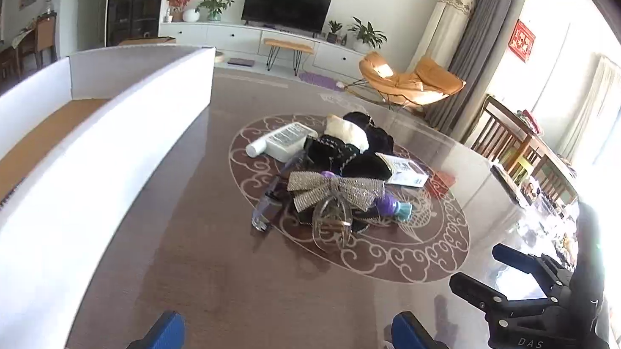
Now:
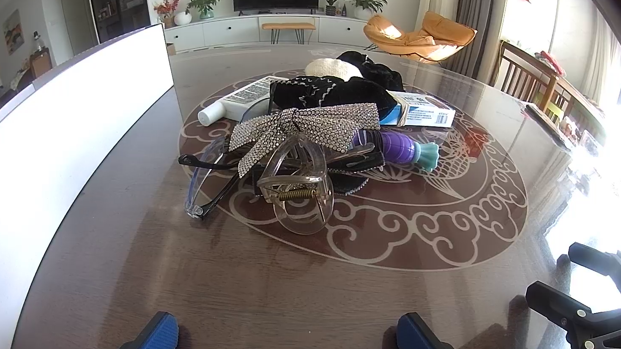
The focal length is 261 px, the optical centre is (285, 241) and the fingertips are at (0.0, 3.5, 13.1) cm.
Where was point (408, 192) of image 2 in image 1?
[387, 233]
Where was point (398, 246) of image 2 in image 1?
[379, 266]
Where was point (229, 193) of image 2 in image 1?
[279, 217]
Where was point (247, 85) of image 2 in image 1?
[281, 128]
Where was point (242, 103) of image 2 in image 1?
[281, 145]
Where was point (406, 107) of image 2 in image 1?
[394, 172]
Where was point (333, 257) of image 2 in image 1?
[344, 268]
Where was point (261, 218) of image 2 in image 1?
[300, 237]
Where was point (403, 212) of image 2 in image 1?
[384, 246]
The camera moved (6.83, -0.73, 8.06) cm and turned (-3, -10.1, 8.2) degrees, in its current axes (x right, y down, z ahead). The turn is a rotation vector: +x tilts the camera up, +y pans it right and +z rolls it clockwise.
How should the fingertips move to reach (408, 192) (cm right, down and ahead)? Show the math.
Same point in image 1: (387, 233)
Lens distortion: too large to triangulate
Depth ≈ 16.8 cm
Right of the camera ≈ 8.7 cm
Down from the camera ≈ -3.5 cm
From the fingertips = (right, down, depth) − fingertips = (8.7, -3.5, 16.8) − (0.0, 3.5, 13.1) = (8.7, -7.0, 3.7) cm
Would closing now pinch that exact spot? no
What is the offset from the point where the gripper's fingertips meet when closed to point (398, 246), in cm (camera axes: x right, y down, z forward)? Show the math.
Same point in image 1: (379, 266)
Lens distortion: small
Without the rotation = (379, 266) rotated by (3, 10.1, -8.2) degrees = (437, 236)
Shift in x = 437 − 398 = 39 px
Pixels from centre = 437 − 285 = 152 px
Depth = (focal length × move right − pixels from centre × move ahead) / shift = (261 × 6.83 − 152 × 8.06) / 39 = (1782.63 − 1225.12) / 39 = 557.51 / 39 = 14.3 cm
Right of the camera ≈ 6.6 cm
Down from the camera ≈ 0.3 cm
From the fingertips = (right, down, depth) − fingertips = (6.6, 0.3, 14.3) − (0.0, 3.5, 13.1) = (6.6, -3.2, 1.2) cm
Would closing now pinch that exact spot? no
